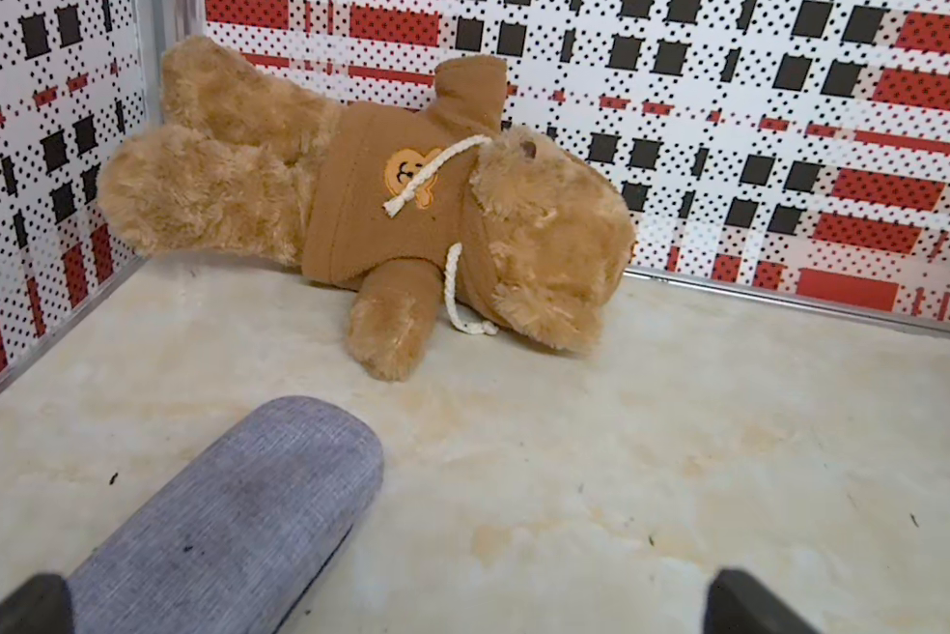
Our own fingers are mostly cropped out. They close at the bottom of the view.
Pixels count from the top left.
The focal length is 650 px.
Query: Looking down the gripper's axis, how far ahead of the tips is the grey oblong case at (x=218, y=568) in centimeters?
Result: about 8.2 cm
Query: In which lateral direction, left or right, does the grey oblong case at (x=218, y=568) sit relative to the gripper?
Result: left
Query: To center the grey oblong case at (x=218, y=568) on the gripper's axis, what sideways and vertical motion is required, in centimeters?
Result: left by 5.4 cm; down by 9.9 cm
